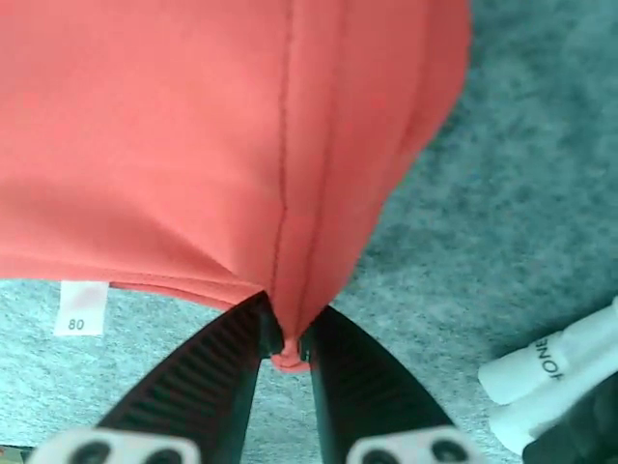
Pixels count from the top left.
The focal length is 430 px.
The camera depth at the surface at (x=104, y=209) is 0.109 metres.
The surface at (x=283, y=152) appears at a camera distance of 0.088 metres.
Between the surface at (x=65, y=399) and the surface at (x=463, y=51), the lens is nearest to the surface at (x=463, y=51).
Between the surface at (x=447, y=139) and the surface at (x=104, y=209), the distance is 0.083 metres.
The range from the camera to the surface at (x=484, y=206) is 0.102 metres.
From the viewpoint of this photo, the surface at (x=275, y=196) is 0.097 metres away.
Between the surface at (x=283, y=152) and the surface at (x=275, y=196), the distance is 0.013 metres.
